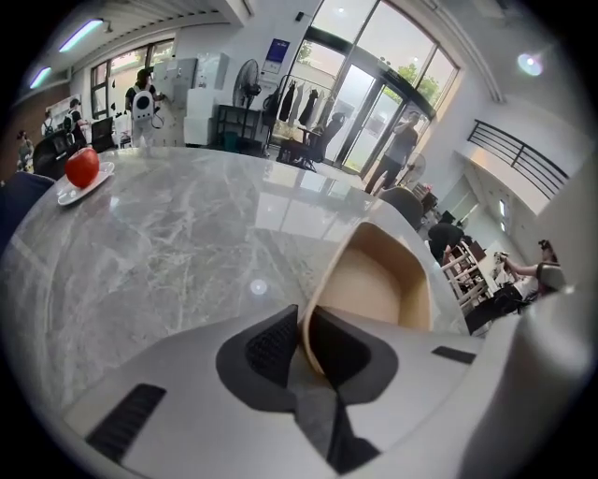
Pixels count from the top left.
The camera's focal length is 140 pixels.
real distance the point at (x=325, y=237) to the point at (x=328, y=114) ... 3.31 meters.
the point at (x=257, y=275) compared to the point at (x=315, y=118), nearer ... The point at (x=257, y=275).
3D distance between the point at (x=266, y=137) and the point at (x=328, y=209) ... 3.15 meters.
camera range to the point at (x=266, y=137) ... 2.55 meters.
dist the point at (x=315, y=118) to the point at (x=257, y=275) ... 3.07 meters.
